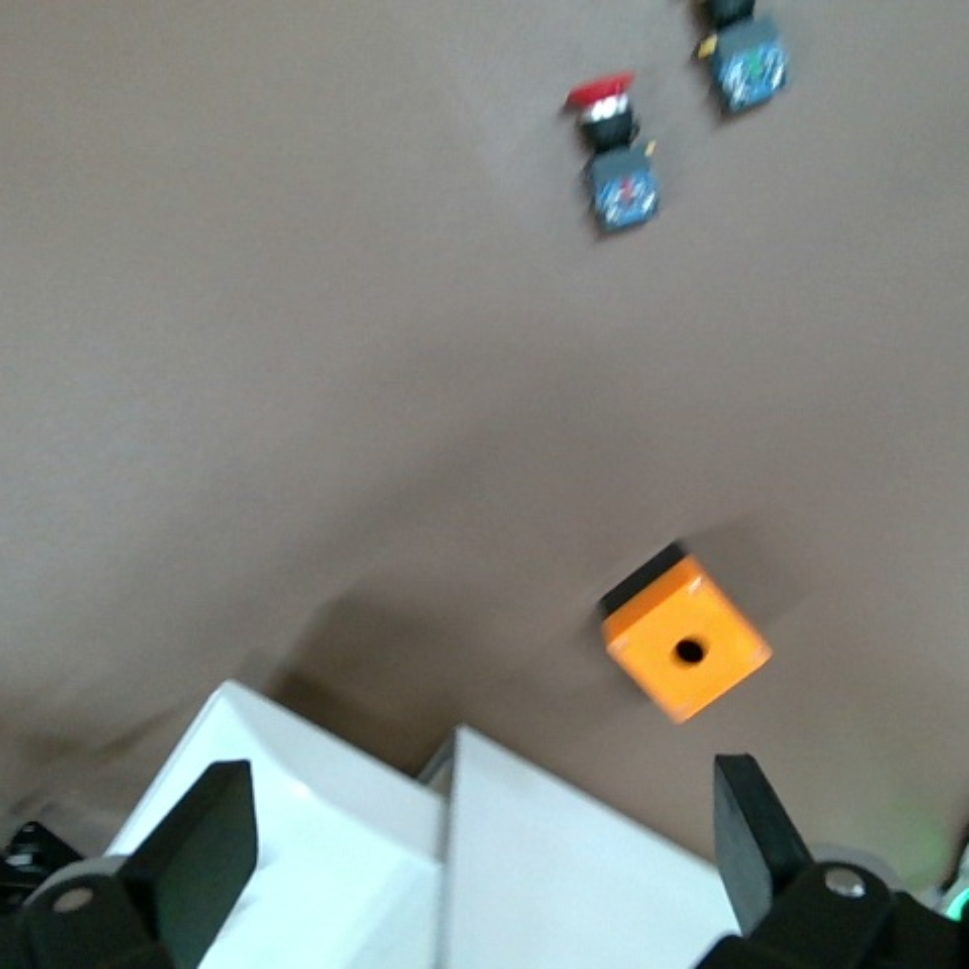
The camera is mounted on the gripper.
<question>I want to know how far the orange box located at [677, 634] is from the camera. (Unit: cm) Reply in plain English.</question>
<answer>Approximately 48.9 centimetres.</answer>
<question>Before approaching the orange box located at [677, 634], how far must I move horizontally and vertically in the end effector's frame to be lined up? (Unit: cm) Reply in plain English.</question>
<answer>Move 10.2 centimetres to the right and 7.0 centimetres down.</answer>
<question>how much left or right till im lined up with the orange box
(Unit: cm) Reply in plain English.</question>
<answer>10.2 centimetres to the right or so.</answer>
